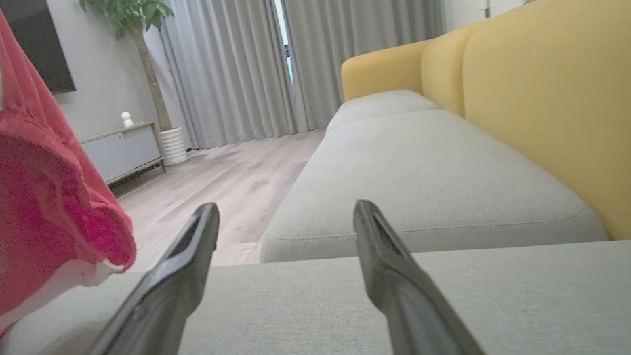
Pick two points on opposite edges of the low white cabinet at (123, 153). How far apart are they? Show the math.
Actual span ≈ 34.5 cm
Opposite edges: (116, 131), (130, 174)
Span in pixels = √((130 - 116)² + (174 - 131)²) = 45 px
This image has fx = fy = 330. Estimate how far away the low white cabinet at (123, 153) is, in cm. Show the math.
Depth = focal length × actual span / span in pixels = 330 × 34.5 / 45 = 253.0 cm
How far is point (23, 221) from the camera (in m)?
0.274
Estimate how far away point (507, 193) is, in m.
0.549
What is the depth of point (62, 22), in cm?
258.5
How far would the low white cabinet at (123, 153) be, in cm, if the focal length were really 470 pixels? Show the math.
Depth = focal length × actual span / span in pixels = 470 × 34.5 / 45 = 360.3 cm
